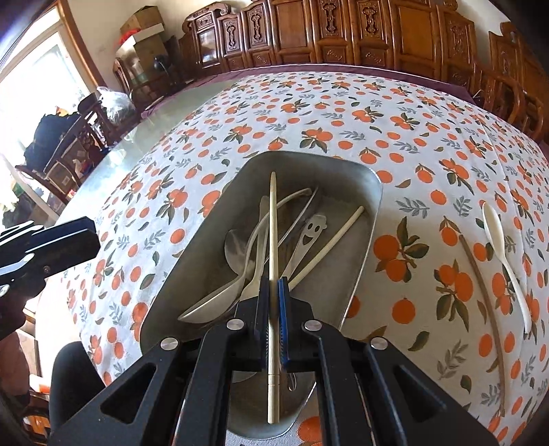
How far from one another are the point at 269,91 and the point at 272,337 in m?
0.511

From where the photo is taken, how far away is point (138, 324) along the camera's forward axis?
0.180 meters

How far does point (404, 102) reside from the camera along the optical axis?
11.86 inches

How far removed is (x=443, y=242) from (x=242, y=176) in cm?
20.2

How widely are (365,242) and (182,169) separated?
293 millimetres

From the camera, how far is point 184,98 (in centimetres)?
61.4

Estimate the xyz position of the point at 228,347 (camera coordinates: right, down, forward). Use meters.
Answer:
(-0.016, 0.041, 0.065)

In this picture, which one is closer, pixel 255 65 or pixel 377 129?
pixel 377 129

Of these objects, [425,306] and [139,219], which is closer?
[425,306]

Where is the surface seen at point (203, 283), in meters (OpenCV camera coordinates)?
(-0.061, 0.046, 0.174)

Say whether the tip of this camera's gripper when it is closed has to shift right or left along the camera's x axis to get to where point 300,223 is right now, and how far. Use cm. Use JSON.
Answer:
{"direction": "right", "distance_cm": 2.3}

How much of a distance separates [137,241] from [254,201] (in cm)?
17.7

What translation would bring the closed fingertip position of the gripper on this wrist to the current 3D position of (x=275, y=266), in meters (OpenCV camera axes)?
(0.000, -0.015, 0.003)

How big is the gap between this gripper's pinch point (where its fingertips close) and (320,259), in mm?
56

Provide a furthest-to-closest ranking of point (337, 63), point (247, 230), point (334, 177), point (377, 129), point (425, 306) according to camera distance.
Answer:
point (337, 63) > point (377, 129) > point (247, 230) > point (334, 177) > point (425, 306)

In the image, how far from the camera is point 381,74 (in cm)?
67.0

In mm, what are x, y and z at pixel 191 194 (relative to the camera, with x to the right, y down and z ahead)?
(-111, -51, 270)

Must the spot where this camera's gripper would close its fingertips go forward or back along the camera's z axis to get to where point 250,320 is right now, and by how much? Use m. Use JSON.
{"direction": "back", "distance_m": 0.047}

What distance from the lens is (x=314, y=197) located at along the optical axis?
0.201 m

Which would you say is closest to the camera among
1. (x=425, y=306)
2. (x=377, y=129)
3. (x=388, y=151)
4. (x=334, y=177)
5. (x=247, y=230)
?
(x=425, y=306)

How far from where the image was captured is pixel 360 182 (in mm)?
167

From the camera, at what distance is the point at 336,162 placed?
168 millimetres

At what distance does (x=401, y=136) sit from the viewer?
24.5 centimetres

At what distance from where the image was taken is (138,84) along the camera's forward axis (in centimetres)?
116.3

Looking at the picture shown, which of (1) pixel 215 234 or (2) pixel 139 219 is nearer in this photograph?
(1) pixel 215 234

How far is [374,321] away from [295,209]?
0.424 feet

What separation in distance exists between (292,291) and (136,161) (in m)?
0.465
